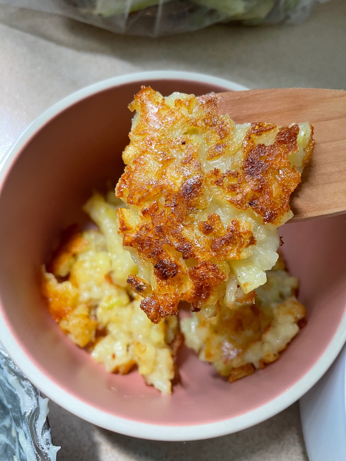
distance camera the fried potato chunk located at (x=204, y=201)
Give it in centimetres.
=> 18.8 cm
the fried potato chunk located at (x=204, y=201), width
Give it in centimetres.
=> 6.0 cm
